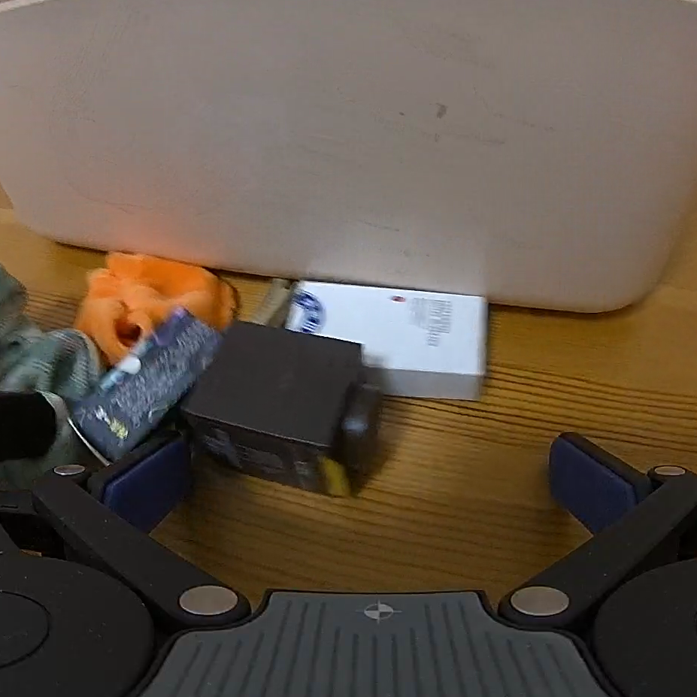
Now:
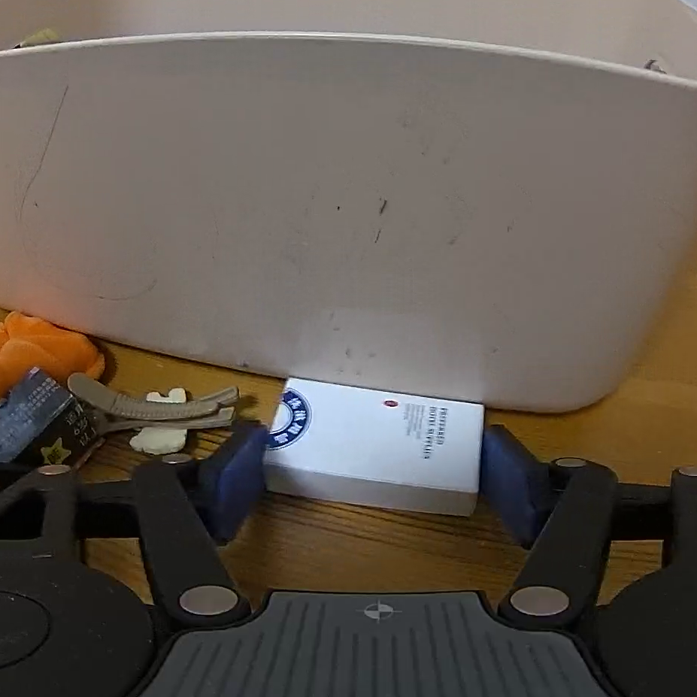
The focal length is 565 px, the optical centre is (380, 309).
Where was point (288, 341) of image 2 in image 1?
[342, 247]
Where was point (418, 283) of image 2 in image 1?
[462, 183]
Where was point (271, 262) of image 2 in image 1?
[328, 170]
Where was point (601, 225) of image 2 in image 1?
[622, 127]
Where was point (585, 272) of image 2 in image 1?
[610, 171]
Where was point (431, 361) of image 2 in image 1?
[475, 260]
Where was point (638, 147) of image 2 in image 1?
[651, 56]
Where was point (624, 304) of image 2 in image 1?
[647, 202]
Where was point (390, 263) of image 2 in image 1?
[437, 165]
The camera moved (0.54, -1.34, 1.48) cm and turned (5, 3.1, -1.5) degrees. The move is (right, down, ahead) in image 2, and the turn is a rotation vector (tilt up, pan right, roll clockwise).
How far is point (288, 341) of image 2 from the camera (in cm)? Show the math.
Match in image 1: (342, 247)
Lens distortion: small
Without the rotation = (342, 247) rotated by (-5, -3.1, 1.5) degrees = (312, 295)
Parallax in y = 295 − 341 = -46 px
Pixels from centre = 295 − 309 = -14 px
Depth = (focal length × move down − pixels from centre × move ahead) / parallax = (565 × (-1.34) − (-14) × 1.48) / (-46) = (-757.1 − (-20.72)) / (-46) = -736.38 / (-46) = 16.0 cm
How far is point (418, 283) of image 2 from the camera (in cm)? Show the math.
Match in image 1: (462, 183)
Lens distortion: small
Without the rotation = (462, 183) rotated by (-5, -3.1, 1.5) degrees = (433, 236)
Parallax in y = 236 − 283 = -47 px
Pixels from centre = 236 − 309 = -73 px
Depth = (focal length × move down − pixels from centre × move ahead) / parallax = (565 × (-1.34) − (-73) × 1.48) / (-47) = (-757.1 − (-108.04)) / (-47) = -649.06 / (-47) = 13.8 cm
